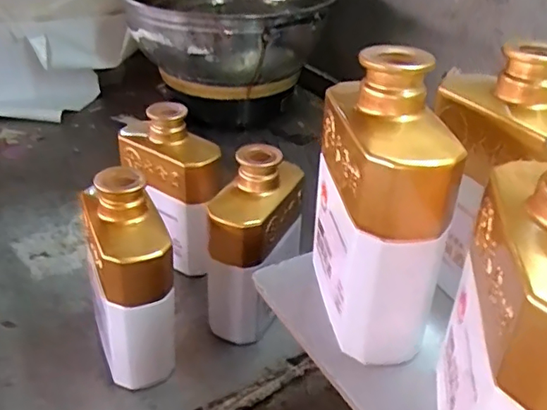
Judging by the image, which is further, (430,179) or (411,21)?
(411,21)

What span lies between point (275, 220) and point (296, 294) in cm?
8.9

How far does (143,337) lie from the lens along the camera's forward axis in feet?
1.409

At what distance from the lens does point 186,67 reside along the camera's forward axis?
0.732 meters

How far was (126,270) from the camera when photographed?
38.4cm

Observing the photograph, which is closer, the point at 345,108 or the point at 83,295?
the point at 345,108

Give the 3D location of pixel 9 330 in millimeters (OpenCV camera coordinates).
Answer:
(-241, 114, 496)

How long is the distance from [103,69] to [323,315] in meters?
0.660

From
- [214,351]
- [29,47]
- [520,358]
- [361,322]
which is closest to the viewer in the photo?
[520,358]

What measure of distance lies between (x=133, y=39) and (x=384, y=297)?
24.08 inches

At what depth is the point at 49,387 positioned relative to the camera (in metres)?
0.437

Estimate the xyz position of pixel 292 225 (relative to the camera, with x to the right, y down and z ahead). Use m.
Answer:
(0.017, 0.018, 0.489)

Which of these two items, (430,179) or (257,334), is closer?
(430,179)

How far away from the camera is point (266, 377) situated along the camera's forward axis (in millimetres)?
457

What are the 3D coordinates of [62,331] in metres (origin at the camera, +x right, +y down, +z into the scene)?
(-0.194, 0.116, 0.499)

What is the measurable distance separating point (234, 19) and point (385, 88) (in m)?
0.477

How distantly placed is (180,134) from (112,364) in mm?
215

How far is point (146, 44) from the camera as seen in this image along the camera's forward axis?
0.765 metres

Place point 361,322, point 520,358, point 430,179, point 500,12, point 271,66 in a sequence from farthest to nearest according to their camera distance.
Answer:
point 271,66, point 500,12, point 361,322, point 430,179, point 520,358

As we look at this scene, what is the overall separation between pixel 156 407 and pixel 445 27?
1.926 ft

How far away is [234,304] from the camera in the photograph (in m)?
0.479

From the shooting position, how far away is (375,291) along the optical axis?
0.285 metres

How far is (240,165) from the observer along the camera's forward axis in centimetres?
44.2
